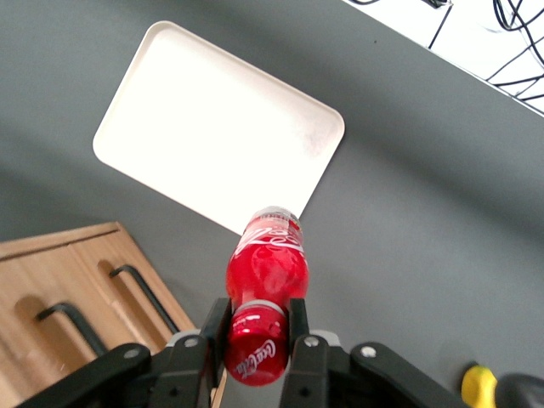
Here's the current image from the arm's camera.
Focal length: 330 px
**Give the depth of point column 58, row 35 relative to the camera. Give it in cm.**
56.0 cm

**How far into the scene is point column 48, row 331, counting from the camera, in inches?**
12.4 in

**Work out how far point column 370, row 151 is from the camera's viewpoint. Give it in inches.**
22.7 in

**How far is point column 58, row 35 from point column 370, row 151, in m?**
0.577 m

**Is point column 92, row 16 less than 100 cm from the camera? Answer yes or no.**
Yes

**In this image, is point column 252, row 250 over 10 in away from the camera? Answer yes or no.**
No

